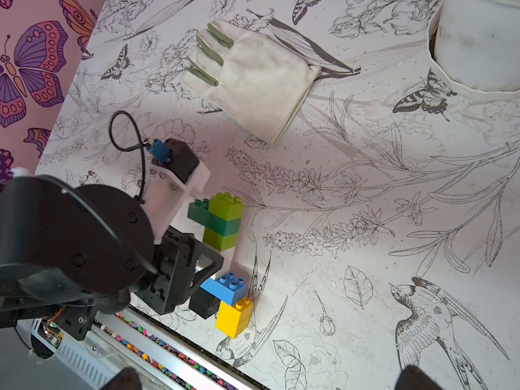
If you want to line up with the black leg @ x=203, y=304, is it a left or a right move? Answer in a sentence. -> I'd say left.
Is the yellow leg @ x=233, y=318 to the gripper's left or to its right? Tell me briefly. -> From what I can see, left.
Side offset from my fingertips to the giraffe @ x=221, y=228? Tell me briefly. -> For the giraffe @ x=221, y=228: 0.064 m left.
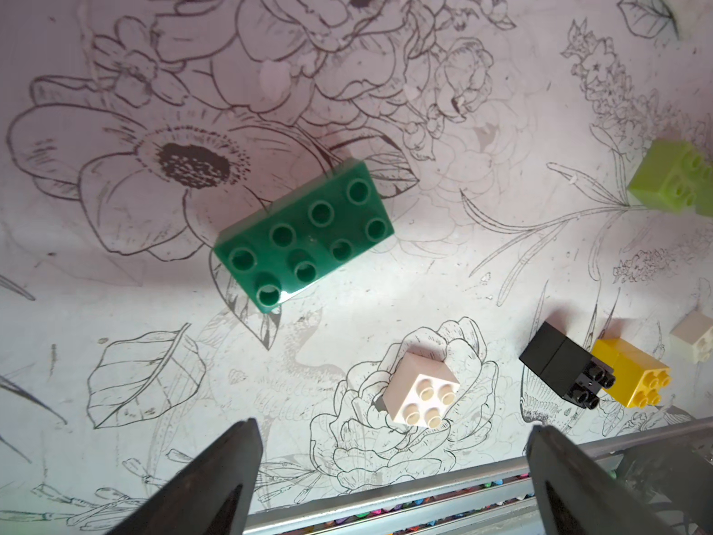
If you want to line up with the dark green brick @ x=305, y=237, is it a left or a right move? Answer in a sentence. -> I'd say left.
